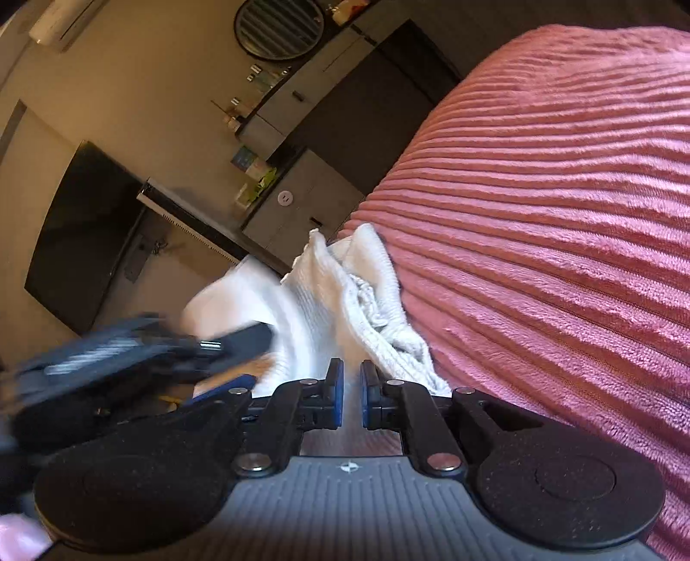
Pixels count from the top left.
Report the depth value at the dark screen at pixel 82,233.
1.29 meters
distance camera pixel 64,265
1.30 meters
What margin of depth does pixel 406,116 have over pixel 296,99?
0.55 meters
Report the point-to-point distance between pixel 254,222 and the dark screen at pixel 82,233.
1.05 meters
